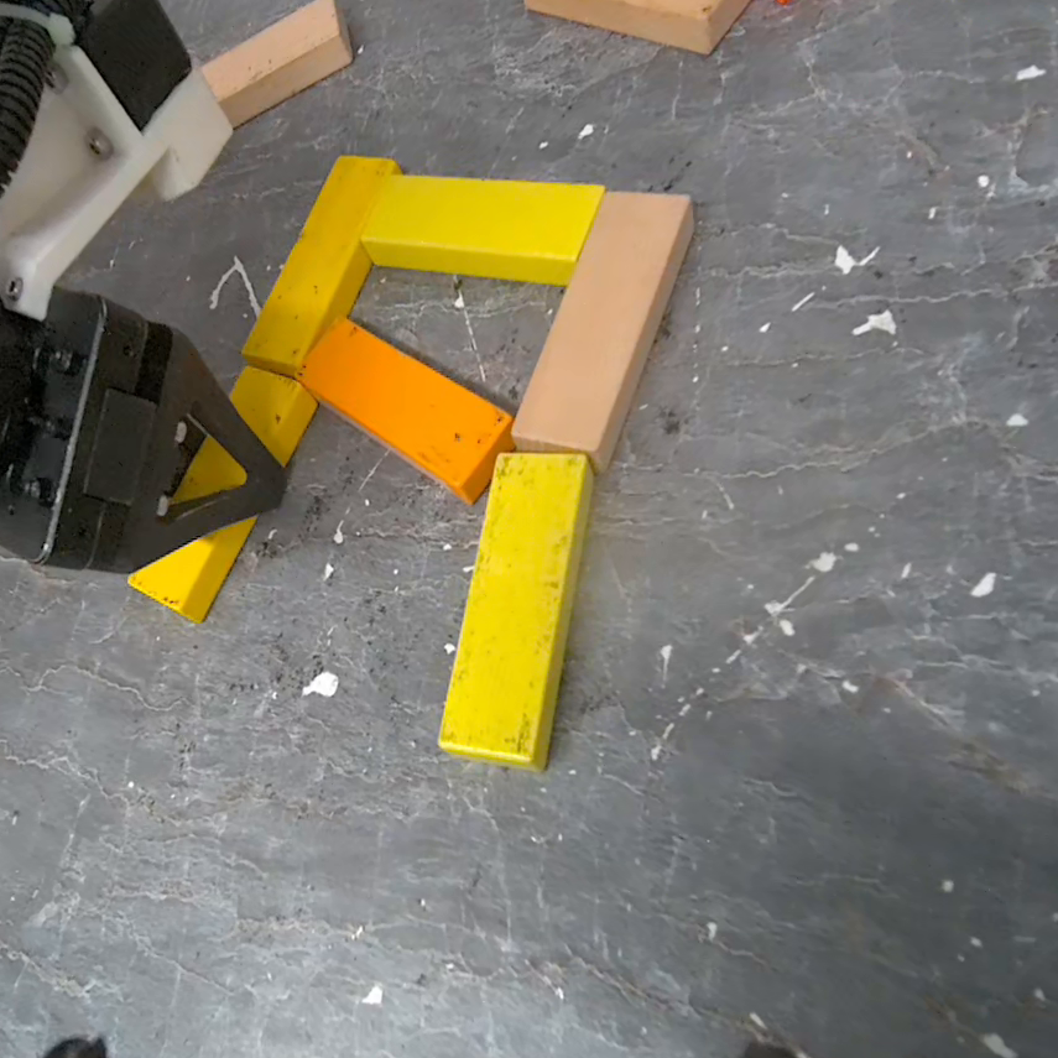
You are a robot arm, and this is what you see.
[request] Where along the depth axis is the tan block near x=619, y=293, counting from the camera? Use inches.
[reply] Close to 11in.
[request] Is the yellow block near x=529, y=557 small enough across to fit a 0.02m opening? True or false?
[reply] False.
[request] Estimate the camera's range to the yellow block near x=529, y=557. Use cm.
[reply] It's about 25cm away.
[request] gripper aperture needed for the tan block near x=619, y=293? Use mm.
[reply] 33mm
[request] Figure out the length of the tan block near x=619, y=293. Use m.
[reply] I'd say 0.09m.
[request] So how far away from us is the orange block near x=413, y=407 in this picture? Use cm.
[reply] Its depth is about 29cm.
